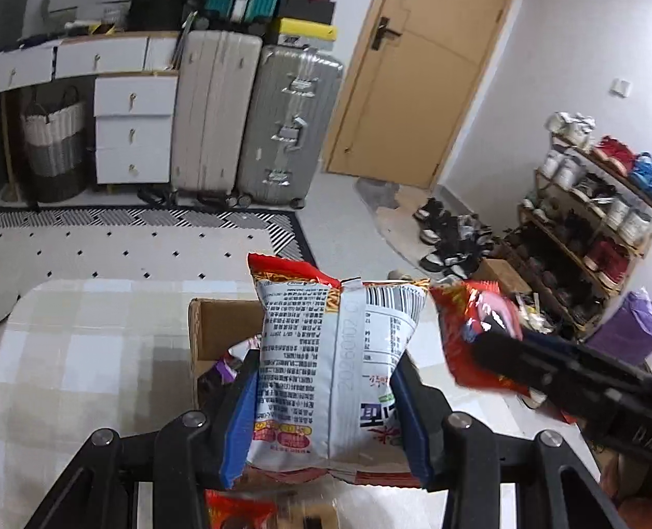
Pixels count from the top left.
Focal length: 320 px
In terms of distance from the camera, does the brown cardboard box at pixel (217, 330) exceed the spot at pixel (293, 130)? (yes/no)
No.
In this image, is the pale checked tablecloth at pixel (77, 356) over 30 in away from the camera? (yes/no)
No.
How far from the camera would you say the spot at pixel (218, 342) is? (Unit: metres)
~0.369 m.
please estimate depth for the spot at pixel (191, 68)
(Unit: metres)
~1.082 m.
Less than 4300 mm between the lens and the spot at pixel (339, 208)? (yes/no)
Yes.
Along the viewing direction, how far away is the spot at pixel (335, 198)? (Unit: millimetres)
~1975 mm.
